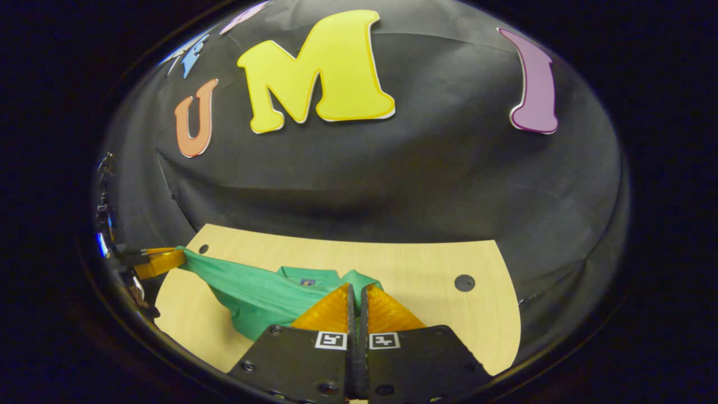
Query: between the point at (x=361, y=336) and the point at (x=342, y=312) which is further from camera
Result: point at (x=342, y=312)
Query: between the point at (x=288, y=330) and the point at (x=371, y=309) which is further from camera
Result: point at (x=371, y=309)
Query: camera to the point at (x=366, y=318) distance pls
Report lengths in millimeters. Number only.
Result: 86
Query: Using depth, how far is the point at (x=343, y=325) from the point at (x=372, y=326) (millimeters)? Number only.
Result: 16
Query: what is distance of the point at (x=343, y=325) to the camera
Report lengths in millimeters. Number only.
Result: 80
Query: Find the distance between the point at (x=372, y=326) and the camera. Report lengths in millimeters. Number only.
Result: 79
